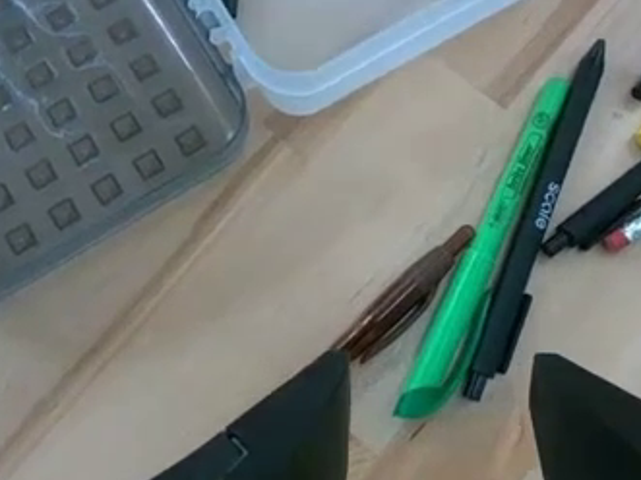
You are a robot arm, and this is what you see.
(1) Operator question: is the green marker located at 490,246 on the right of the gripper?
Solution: Yes
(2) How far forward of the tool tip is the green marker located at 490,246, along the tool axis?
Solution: Still 11.9 cm.
